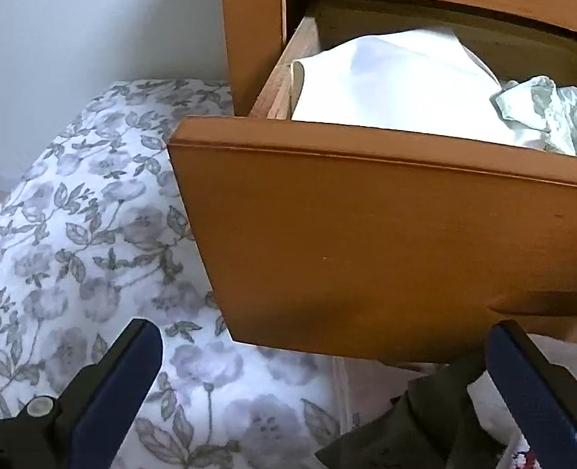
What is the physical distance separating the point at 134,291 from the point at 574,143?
443mm

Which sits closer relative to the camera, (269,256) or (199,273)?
(269,256)

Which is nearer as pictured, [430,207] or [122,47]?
[430,207]

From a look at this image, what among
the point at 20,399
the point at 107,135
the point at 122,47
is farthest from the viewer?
the point at 122,47

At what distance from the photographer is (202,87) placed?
70.6cm

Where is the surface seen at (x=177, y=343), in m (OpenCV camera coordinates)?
(-0.109, 0.107, 0.365)

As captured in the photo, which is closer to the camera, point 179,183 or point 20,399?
point 179,183

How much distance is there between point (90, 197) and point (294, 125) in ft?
1.561

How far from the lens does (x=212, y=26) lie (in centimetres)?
68.0

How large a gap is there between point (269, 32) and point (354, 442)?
1.044 feet

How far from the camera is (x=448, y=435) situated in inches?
8.22

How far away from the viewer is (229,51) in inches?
11.61

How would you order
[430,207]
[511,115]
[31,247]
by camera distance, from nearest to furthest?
[430,207]
[511,115]
[31,247]

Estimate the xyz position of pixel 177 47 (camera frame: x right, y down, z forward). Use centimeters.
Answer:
(-23.5, -37.9, 72.4)

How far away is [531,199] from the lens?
0.116 meters

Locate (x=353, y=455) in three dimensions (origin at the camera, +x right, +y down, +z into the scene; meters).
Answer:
(0.045, 0.164, 0.257)

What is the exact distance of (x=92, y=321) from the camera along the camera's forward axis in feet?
1.249

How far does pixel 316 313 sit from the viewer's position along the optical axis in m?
0.194

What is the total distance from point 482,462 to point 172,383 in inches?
10.59

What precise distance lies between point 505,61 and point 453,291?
0.321 metres

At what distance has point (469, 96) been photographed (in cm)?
24.2

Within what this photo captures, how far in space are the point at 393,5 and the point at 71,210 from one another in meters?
0.480

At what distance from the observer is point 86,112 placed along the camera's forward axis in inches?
26.58
